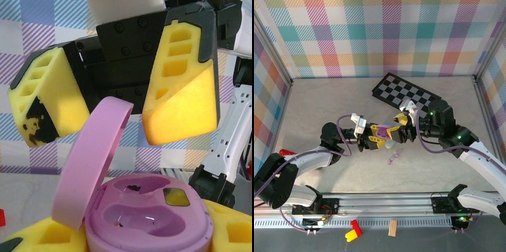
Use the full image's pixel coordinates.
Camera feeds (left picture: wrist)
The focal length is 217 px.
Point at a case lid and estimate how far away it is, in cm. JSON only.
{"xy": [87, 165], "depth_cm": 6.1}
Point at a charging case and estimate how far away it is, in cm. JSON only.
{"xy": [147, 223], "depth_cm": 6.7}
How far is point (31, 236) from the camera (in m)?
0.06
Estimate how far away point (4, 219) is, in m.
0.44
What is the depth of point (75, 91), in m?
0.14
